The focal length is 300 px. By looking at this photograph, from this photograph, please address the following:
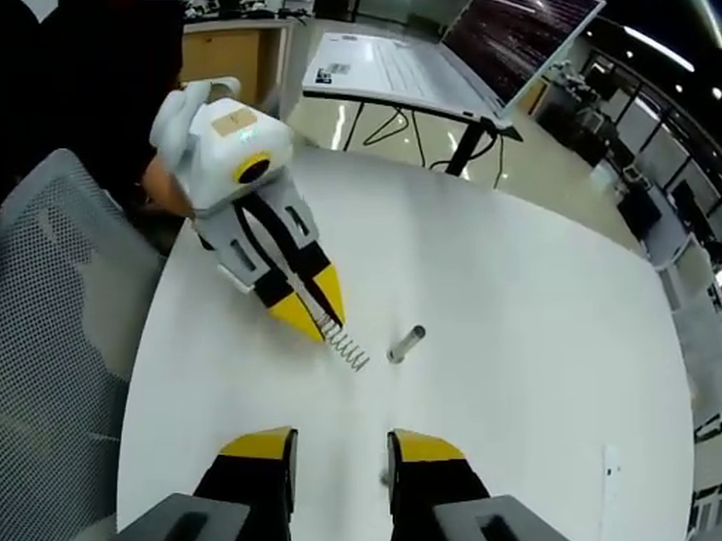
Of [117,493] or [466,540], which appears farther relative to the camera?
[117,493]

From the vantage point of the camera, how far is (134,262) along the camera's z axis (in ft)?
0.786

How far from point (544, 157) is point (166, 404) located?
384.0 centimetres

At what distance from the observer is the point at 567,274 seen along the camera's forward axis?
0.424 meters

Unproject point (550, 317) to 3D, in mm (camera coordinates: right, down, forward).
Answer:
(268, 57, 357)

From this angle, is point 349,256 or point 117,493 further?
point 349,256

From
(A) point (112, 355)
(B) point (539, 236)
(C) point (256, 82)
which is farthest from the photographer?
(C) point (256, 82)

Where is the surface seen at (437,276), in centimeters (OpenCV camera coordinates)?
(8.9, 0.5, 34.3)

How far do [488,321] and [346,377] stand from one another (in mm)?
181

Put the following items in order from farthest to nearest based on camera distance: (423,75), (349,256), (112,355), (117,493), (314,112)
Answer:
(314,112) > (423,75) > (349,256) > (112,355) > (117,493)

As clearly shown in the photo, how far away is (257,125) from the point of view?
149 mm

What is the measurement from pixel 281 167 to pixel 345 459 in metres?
0.234

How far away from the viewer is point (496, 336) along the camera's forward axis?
315mm

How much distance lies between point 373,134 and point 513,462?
2.096m

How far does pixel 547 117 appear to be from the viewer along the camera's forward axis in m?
3.373

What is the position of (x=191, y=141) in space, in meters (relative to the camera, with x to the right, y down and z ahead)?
(-0.093, -0.076, 0.139)

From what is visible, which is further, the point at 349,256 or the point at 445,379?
the point at 349,256

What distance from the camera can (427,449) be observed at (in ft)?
0.281

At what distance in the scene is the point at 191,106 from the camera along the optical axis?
5.13 inches

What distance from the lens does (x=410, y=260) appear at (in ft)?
1.138

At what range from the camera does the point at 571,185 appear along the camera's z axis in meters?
2.684

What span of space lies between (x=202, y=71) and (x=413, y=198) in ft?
5.915

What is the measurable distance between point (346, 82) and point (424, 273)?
0.805 ft
